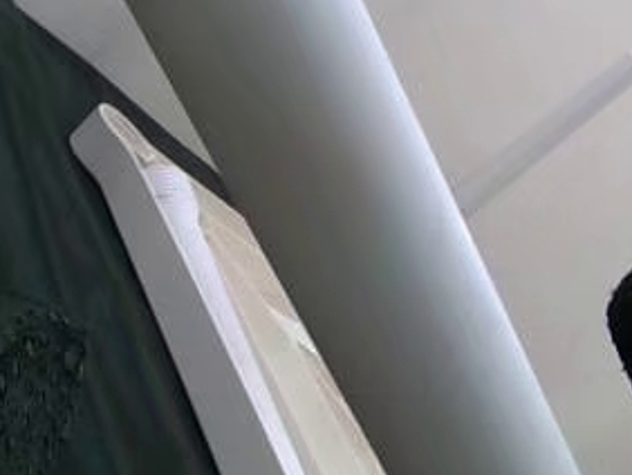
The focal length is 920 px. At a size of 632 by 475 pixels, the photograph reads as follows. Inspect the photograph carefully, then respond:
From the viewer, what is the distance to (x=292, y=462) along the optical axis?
17.71 inches

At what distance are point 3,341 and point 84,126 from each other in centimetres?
58.6

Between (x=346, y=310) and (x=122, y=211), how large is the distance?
1.610 ft

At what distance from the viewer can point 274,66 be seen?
0.11 metres

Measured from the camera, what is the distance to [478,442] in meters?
0.12

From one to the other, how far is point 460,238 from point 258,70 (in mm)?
35

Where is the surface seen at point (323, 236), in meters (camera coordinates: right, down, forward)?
(0.001, 0.000, 0.114)

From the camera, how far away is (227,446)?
0.45 metres

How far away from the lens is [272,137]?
11.1 centimetres

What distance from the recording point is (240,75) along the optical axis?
108 millimetres

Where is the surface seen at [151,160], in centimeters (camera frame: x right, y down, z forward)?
(-11.3, -5.2, 61.7)

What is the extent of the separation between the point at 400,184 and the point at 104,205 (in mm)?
513

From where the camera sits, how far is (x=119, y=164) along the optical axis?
0.61 m

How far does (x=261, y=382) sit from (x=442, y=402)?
0.38 metres

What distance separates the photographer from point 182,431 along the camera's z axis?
17.76 inches

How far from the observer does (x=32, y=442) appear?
0.09m

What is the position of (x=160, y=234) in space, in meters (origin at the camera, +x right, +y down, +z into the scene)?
(-0.098, -0.001, 0.564)
